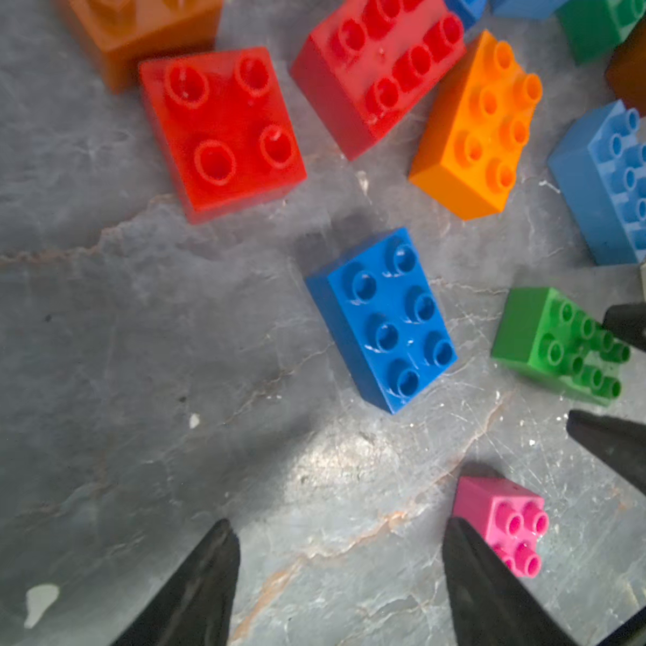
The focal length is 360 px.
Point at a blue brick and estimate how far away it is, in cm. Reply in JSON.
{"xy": [385, 319], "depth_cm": 10.8}
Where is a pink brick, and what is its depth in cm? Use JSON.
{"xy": [500, 520], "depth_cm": 13.9}
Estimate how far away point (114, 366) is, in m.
0.098
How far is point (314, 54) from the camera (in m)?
0.101
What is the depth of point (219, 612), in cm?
8.1
